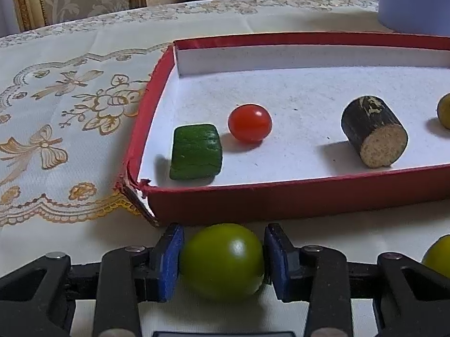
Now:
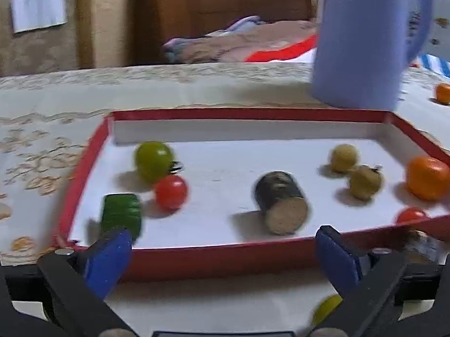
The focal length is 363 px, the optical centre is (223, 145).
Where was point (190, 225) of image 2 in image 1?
[273, 157]
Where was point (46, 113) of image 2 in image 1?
[100, 52]
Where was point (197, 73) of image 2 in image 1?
[258, 4]
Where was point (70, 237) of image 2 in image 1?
[140, 176]
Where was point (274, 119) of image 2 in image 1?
[352, 44]
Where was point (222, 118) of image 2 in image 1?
[296, 43]
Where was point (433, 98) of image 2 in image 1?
out of view
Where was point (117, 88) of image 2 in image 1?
[175, 23]
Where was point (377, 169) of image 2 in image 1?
out of view
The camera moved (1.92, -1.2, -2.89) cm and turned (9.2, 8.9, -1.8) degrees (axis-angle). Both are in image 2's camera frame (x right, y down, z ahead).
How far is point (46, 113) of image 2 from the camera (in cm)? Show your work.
Same point in image 1: (100, 52)
Lens distortion: too large to triangulate
Depth by eye ≈ 43.2 cm
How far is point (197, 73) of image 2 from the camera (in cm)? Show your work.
Same point in image 1: (258, 4)
Lens distortion: too large to triangulate
Depth by eye ≈ 62.8 cm
